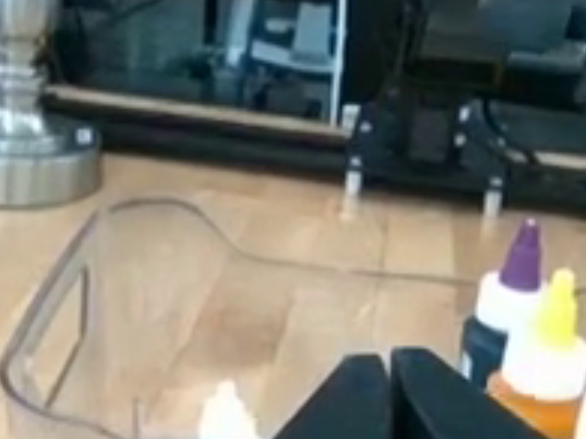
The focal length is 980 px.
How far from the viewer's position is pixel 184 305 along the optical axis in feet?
1.766

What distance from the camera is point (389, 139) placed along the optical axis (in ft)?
2.575

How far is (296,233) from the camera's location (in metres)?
0.658

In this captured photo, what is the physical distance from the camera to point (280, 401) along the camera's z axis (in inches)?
17.84

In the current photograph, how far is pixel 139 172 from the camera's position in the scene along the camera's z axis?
74.4 cm

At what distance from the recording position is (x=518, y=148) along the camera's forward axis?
77.9 centimetres

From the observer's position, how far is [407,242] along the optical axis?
66.7 centimetres

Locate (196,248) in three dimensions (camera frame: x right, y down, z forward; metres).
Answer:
(-0.060, 0.018, 0.612)

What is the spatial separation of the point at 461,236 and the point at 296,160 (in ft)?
0.537

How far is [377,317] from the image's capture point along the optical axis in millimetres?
549

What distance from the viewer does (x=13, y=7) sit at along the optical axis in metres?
0.654

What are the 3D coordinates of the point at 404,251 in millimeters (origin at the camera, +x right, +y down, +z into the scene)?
(74, 21, 648)

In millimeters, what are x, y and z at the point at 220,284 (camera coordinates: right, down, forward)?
(-42, 38, 567)

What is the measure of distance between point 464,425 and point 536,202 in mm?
698
